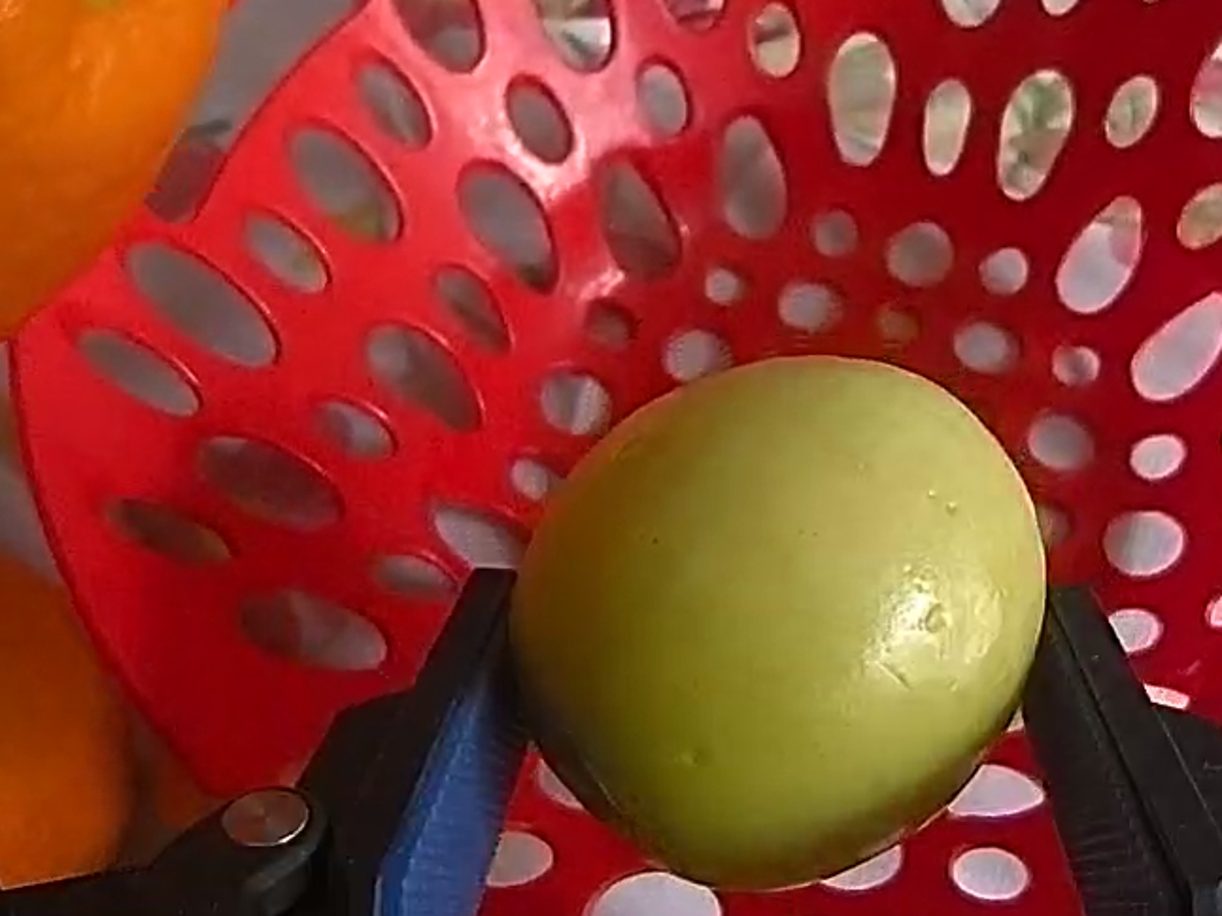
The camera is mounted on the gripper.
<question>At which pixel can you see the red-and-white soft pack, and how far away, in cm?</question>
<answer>I don't see the red-and-white soft pack anywhere in the frame.</answer>
<question>Can you see the basket? Yes or no?</question>
<answer>Yes</answer>
